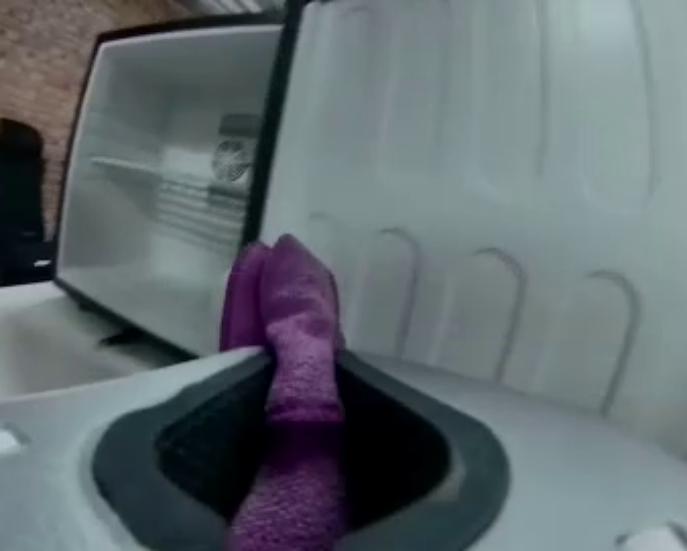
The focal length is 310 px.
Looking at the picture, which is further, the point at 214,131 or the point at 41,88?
the point at 41,88

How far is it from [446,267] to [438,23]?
0.164 metres

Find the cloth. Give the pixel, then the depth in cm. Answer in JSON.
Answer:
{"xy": [295, 358], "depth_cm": 10.5}

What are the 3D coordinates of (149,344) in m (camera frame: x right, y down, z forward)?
(-0.254, 0.103, 0.370)

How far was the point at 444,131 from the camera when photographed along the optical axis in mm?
175

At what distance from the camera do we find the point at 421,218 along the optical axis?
0.189 meters

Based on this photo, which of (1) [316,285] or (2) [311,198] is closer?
(1) [316,285]

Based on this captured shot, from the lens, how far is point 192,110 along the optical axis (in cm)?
50.2

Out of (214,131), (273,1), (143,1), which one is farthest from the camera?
(273,1)

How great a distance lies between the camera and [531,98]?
145 mm

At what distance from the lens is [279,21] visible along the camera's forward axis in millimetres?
263

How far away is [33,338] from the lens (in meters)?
0.285

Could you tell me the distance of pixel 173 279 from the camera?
1.748ft

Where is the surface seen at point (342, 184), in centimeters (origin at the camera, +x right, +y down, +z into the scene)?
(0.0, -6.6, 21.7)

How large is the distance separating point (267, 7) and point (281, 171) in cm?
297.9

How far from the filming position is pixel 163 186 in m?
0.534

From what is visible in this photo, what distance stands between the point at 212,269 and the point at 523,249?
20.38 inches

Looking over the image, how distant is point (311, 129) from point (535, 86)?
0.161 m
